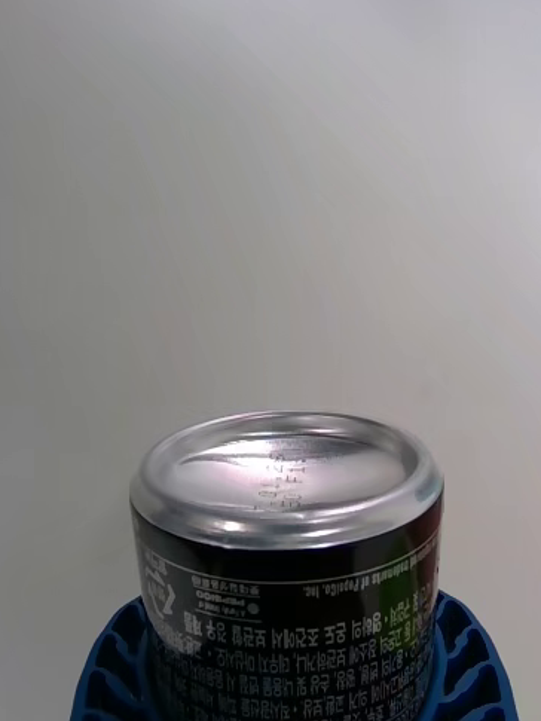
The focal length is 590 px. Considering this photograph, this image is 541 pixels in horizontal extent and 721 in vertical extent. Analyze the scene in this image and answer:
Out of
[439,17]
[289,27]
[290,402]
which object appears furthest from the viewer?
[439,17]

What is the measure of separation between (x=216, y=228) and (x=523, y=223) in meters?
0.16

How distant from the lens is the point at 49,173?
18.0 centimetres

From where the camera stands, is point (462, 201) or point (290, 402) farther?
point (462, 201)

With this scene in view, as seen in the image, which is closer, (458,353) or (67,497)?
(67,497)

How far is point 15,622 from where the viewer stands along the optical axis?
0.15 meters

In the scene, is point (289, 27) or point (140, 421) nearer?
point (140, 421)

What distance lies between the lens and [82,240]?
180 millimetres

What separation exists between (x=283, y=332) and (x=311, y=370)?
1.7 cm

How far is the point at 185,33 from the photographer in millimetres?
211

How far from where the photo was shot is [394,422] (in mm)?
224

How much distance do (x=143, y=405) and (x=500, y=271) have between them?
0.18 m

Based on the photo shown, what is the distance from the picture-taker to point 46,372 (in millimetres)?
168

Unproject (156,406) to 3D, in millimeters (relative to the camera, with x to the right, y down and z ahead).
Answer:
(-35, 14, 181)

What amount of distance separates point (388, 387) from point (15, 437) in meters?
0.13

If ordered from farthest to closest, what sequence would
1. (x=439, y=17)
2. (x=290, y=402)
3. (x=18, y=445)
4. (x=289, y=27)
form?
(x=439, y=17), (x=289, y=27), (x=290, y=402), (x=18, y=445)

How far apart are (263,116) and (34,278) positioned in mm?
104

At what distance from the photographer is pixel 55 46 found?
188 mm

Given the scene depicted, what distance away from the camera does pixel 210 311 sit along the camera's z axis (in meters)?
0.20

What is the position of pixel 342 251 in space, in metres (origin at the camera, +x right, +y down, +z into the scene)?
(0.028, -0.041, 0.227)

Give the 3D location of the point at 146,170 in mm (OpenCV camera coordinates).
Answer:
(-40, -61, 195)

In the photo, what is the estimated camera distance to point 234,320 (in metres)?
0.20

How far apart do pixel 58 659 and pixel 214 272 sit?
0.13 meters
